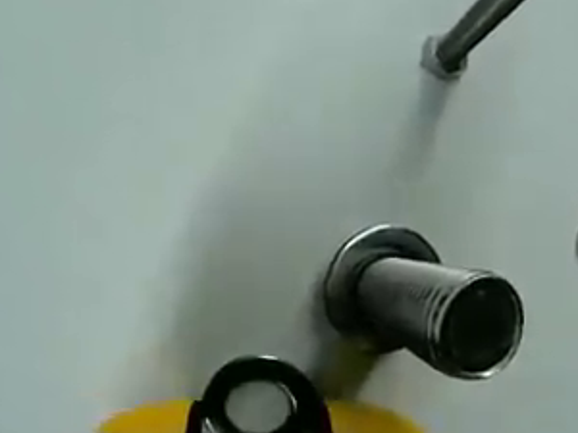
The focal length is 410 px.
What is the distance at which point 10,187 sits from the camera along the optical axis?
123mm

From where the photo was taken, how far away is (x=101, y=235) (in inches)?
4.93

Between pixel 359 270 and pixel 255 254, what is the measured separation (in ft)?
0.111

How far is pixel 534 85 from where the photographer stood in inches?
5.58

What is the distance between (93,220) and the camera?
125 mm

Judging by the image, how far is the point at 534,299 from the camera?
136mm

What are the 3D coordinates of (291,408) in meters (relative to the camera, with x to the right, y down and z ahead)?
(0.002, 0.063, 0.124)

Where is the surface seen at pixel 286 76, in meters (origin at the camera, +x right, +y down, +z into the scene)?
(0.000, -0.048, 0.133)

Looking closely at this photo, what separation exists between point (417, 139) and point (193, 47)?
84 mm

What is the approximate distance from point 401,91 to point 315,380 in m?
0.104

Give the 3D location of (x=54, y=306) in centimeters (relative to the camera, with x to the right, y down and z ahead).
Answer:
(-8.1, 3.2, 12.2)

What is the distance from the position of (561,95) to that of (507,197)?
0.193 feet

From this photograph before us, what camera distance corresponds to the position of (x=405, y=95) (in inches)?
5.37

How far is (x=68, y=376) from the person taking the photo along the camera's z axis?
0.121 meters

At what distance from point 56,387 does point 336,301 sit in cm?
10.4

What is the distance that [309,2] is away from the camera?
136 mm

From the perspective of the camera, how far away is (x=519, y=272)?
0.136 m

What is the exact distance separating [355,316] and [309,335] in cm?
2.0
